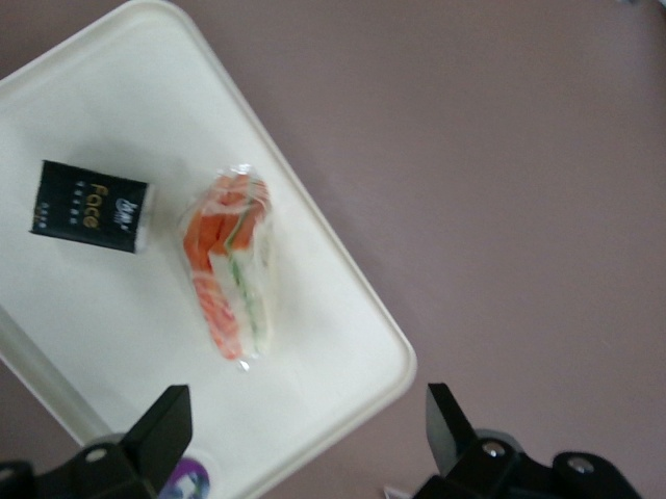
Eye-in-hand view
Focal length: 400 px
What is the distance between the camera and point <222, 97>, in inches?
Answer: Looks like 12.5 in.
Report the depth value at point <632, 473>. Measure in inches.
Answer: It's roughly 16.4 in from the lens.
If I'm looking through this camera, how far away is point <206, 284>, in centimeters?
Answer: Approximately 26.6 cm.
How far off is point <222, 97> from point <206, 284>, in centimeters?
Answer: It's about 15.4 cm.
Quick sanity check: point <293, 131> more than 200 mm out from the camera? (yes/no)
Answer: yes
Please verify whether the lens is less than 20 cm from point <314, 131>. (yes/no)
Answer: no
